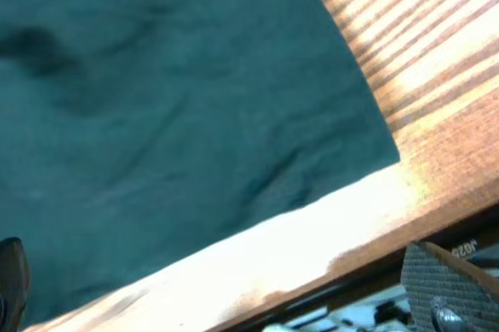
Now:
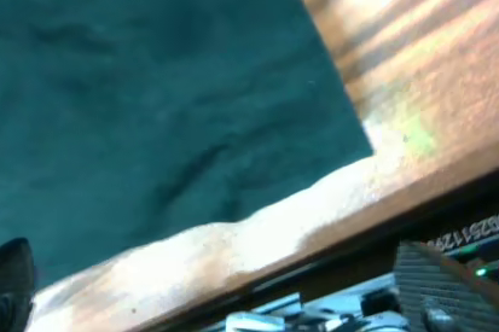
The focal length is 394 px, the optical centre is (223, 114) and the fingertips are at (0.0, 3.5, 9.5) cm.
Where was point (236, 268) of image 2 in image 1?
[275, 288]
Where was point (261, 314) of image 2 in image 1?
[293, 328]
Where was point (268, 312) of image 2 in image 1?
[299, 326]
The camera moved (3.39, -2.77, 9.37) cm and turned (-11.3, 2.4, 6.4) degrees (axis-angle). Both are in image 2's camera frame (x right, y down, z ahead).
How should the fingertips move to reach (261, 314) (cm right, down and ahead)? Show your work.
Match in image 1: (293, 328)
Lens distortion: small
Without the rotation = (293, 328) rotated by (11.3, -2.4, -6.4) degrees = (289, 228)
Shift in y = 228 - 314 = -86 px
Pixels from centre = 228 - 114 = 114 px
Depth = (focal length * move down - pixels from centre * move ahead) / shift = (394 * (-2.77) - 114 * 9.37) / (-86) = (-1091.38 - 1068.18) / (-86) = -2159.56 / (-86) = 25.1 cm
Right of the camera: about 2.5 cm
Down from the camera: about 12.9 cm
Offset = (right, down, depth) - fingertips = (2.5, 12.9, 25.1) - (0.0, 3.5, 9.5) = (2.5, 9.4, 15.6) cm
Between the fingers? no
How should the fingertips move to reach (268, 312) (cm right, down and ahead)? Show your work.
Match in image 1: (299, 326)
Lens distortion: small
Without the rotation = (299, 326) rotated by (11.3, -2.4, -6.4) degrees = (294, 225)
Shift in y = 225 - 312 = -87 px
Pixels from centre = 225 - 114 = 111 px
Depth = (focal length * move down - pixels from centre * move ahead) / shift = (394 * (-2.77) - 111 * 9.37) / (-87) = (-1091.38 - 1040.07) / (-87) = -2131.45 / (-87) = 24.5 cm
Right of the camera = (x - centre x) * depth / focal length = (268 - 223) * 24.5 / 394 = 2.8 cm
Down from the camera = (y - centre y) * depth / focal length = (312 - 114) * 24.5 / 394 = 12.3 cm
Offset = (right, down, depth) - fingertips = (2.8, 12.3, 24.5) - (0.0, 3.5, 9.5) = (2.8, 8.8, 15.0) cm
Between the fingers? no
